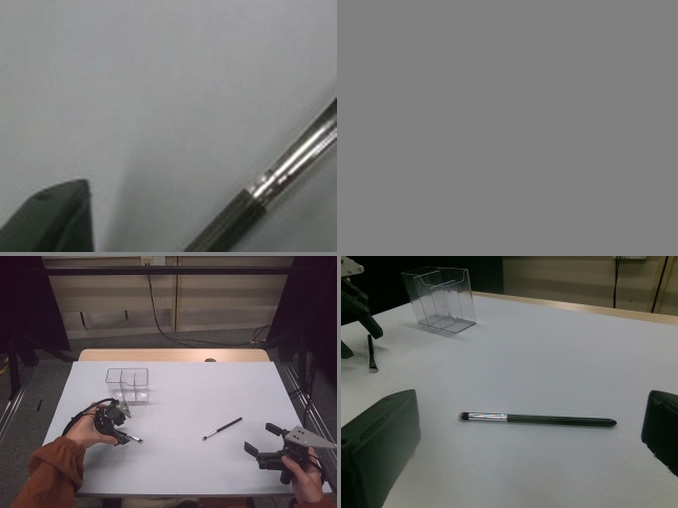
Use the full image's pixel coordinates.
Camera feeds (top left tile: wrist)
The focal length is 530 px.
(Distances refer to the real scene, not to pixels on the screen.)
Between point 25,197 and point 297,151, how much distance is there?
0.065 metres

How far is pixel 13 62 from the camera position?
13.2 centimetres

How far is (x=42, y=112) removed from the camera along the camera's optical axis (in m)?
0.129

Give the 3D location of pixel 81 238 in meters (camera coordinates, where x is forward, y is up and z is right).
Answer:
(0.088, -0.019, -0.015)

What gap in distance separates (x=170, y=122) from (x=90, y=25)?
31mm

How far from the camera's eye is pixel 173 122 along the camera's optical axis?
0.414 feet

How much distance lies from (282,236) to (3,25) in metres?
0.084

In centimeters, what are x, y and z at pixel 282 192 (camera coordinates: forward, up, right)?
(12.1, -1.6, 2.7)

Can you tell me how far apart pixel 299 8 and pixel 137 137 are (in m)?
0.050

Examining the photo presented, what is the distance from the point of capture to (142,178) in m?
0.124

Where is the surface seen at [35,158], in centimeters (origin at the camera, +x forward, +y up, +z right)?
(12.7, -0.8, -3.2)

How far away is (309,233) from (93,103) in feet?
0.196

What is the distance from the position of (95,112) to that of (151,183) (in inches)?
0.85

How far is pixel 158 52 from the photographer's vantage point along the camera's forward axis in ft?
0.425

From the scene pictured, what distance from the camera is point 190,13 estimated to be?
0.428 feet

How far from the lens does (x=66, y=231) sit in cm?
8.1

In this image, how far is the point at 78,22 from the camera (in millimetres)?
132

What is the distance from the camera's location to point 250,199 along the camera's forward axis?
12.1 centimetres
